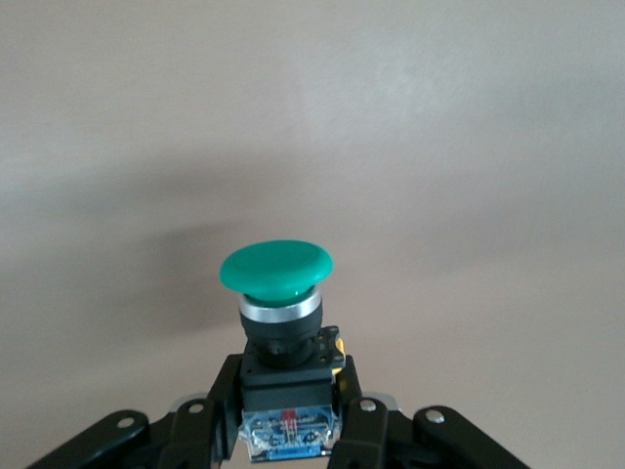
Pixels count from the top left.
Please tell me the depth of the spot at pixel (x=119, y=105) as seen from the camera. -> The z-distance from the camera to the spot at pixel (x=119, y=105) is 266 millimetres.
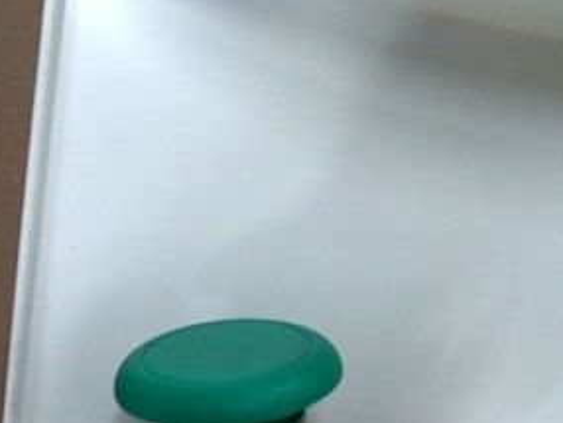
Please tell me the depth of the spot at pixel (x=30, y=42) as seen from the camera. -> The z-distance from the camera to the spot at pixel (x=30, y=42) is 237 millimetres.
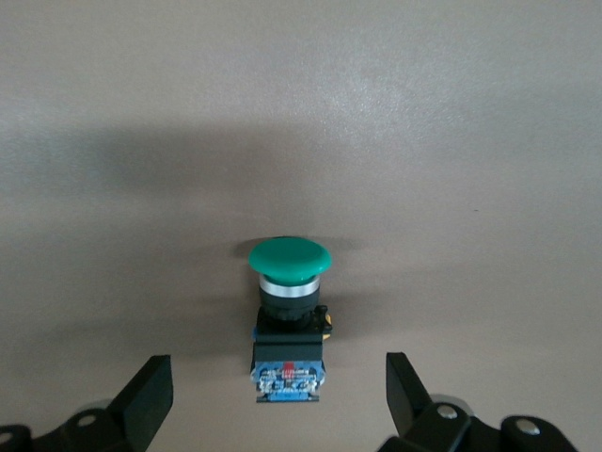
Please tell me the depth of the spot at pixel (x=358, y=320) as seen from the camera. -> The z-distance from the camera to the spot at pixel (x=358, y=320) is 209 millimetres.
